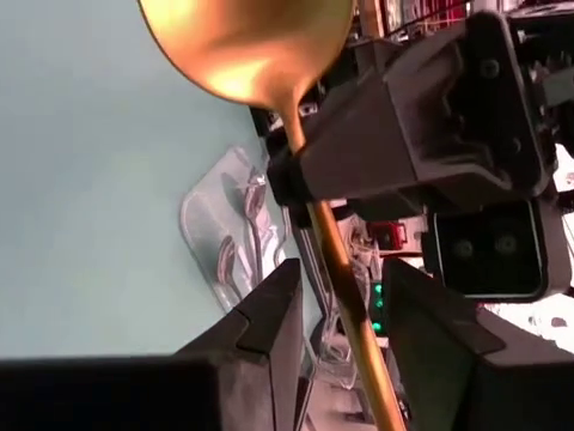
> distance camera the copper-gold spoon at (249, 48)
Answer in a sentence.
It's about 9.7 cm away.
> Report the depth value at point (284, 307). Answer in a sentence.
Point (284, 307) sits about 7.4 cm away.
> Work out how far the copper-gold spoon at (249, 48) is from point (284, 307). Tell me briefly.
6.4 cm
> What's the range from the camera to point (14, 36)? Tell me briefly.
Depth: 21.9 cm.
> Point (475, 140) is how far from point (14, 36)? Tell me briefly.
Roughly 24.6 cm in a straight line.
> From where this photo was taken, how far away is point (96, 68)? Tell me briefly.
Roughly 26.7 cm.
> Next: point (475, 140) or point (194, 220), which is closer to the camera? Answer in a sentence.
Point (475, 140) is closest.
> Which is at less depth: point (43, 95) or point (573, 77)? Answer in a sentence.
It's point (573, 77).
